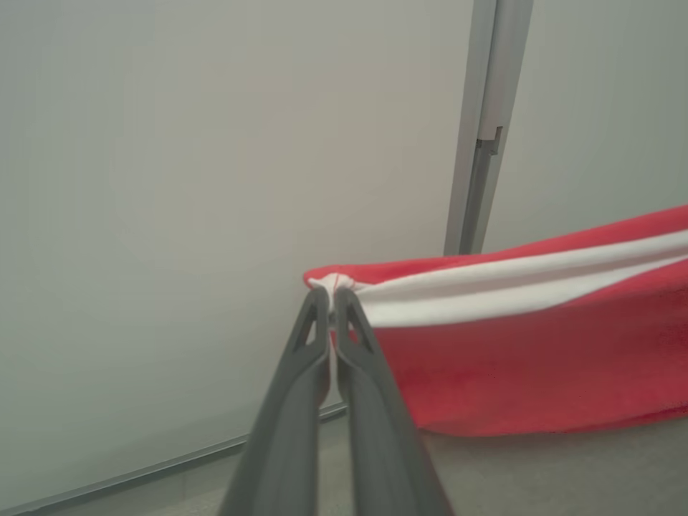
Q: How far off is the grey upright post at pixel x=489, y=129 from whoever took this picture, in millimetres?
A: Roughly 384 mm.
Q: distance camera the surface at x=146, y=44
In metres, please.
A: The surface at x=146, y=44 sits about 0.244 m away.
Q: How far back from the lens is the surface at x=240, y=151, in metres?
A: About 0.305 m from the camera.
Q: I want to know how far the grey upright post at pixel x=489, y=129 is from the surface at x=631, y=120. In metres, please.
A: Straight line: 0.211 m.
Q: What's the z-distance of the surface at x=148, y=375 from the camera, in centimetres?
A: Its depth is about 40.2 cm.
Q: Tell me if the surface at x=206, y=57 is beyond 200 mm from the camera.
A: yep
